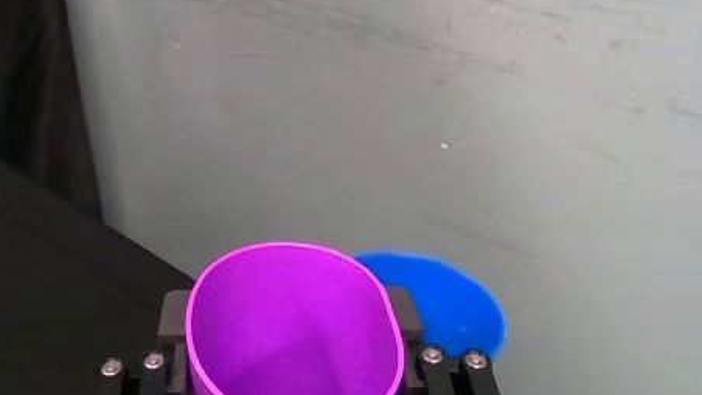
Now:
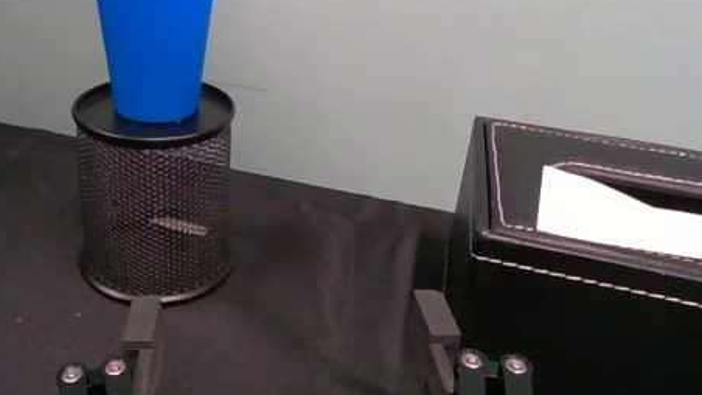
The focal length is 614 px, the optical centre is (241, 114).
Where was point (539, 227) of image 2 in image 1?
out of view
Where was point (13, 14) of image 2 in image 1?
[257, 113]
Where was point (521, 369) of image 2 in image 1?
on the gripper
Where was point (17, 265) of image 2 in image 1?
out of view
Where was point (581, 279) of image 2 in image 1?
out of view
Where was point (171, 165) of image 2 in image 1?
out of view
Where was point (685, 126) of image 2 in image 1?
out of view
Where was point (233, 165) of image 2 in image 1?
hidden
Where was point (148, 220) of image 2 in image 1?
out of view
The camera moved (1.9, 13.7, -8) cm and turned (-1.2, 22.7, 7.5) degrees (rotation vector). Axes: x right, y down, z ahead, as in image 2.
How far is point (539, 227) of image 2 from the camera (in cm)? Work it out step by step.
Match in image 1: out of view, so can't triangulate
Estimated depth: about 23.0 cm
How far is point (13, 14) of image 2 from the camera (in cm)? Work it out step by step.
Match in image 1: (257, 113)
Lens distortion: small
With the camera's turn undone = (257, 113) rotated by (1.2, -22.7, -7.5) degrees = (2, 114)
Parallax in y = 114 - 14 = 100 px
Pixels from centre = 114 - 114 = 0 px
Depth = (focal length * move down - pixels from centre * move ahead) / parallax = (614 * 13.7 - 0 * (-8)) / 100 = (8411.8 - 0) / 100 = 8411.8 / 100 = 84.1 cm
